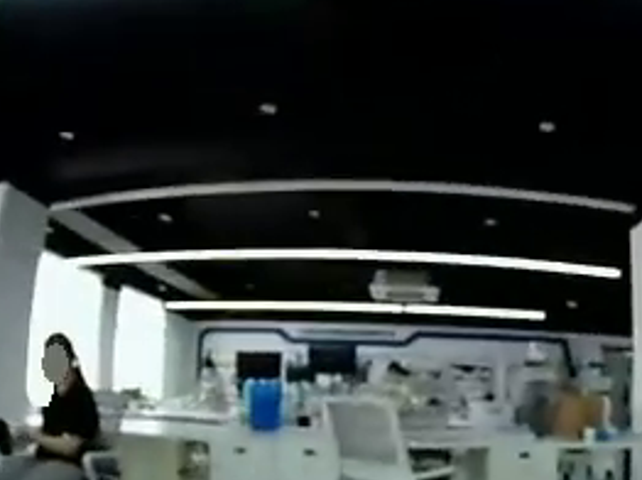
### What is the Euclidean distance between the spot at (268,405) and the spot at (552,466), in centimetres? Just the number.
186.3

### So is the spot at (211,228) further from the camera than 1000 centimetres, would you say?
No.

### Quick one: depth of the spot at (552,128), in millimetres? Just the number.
2645

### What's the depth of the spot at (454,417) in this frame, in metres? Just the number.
3.297

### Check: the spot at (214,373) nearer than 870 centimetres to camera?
Yes.

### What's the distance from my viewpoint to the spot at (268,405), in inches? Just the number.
131.1

